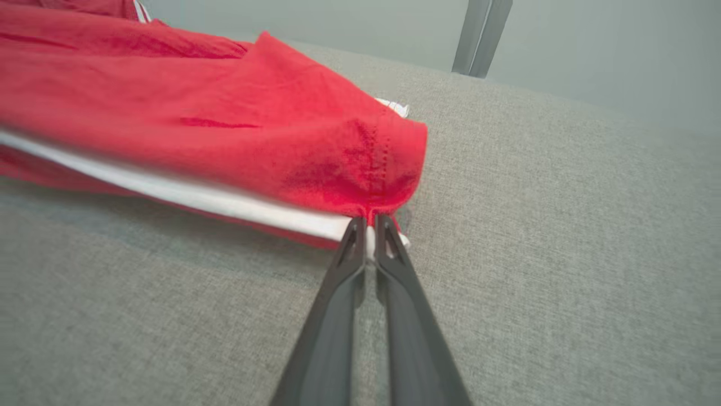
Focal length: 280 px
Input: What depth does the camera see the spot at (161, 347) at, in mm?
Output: 118 mm
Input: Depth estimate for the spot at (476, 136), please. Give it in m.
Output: 0.215 m
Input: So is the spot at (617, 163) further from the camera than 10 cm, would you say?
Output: yes
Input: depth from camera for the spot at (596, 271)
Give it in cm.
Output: 14.5 cm
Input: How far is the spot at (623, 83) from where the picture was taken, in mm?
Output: 490 mm
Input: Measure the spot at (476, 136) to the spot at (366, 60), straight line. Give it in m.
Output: 0.174 m
